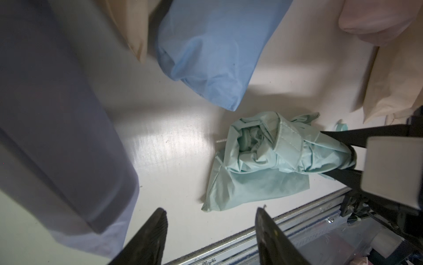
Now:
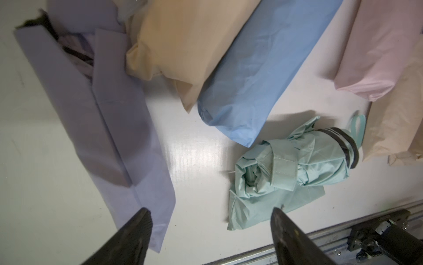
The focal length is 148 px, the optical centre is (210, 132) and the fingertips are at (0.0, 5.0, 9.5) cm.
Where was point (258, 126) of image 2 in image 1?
[245, 78]
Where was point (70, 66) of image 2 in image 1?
out of view
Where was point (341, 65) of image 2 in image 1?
[347, 1]
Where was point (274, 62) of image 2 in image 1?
out of view
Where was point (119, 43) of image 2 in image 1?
out of view
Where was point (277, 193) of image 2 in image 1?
[268, 176]
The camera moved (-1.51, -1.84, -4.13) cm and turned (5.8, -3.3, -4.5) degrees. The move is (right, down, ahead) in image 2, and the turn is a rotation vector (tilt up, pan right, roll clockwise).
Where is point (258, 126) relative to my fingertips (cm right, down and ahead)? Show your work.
Same point in image 1: (245, 78)
Lens distortion: small
Corrected for the turn = (245, 78) rotated by (-5.8, 3.3, 4.5) degrees = (256, 97)
Shift in y = 97 − 126 = -29 px
Pixels from centre = 97 − 132 = -35 px
Depth = (focal length × move down − pixels from centre × move ahead) / shift = (148 × (-1.84) − (-35) × (-4.13)) / (-29) = (-272.32 − 144.55) / (-29) = -416.87 / (-29) = 14.4 cm
Right of the camera = (x − centre x) × depth / focal length = (258 − 210) × 14.4 / 148 = 4.7 cm
Down from the camera = (y − centre y) × depth / focal length = (126 − 132) × 14.4 / 148 = -0.6 cm
From the fingertips = (right, down, depth) − fingertips = (4.7, -0.6, 14.4) − (0.0, 5.0, 9.5) = (4.7, -5.6, 4.9) cm
If I closed now, would that point be between the fingertips? no
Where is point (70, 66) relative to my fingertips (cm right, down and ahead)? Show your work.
Same point in image 1: out of view, so can't triangulate
Depth ≈ 8.2 cm
Right of the camera ≈ -7.8 cm
Down from the camera ≈ -3.4 cm
From the fingertips = (right, down, depth) − fingertips = (-7.8, -3.4, 8.2) − (0.0, 5.0, 9.5) = (-7.8, -8.4, -1.3) cm
If I closed now, would that point be between the fingertips? no
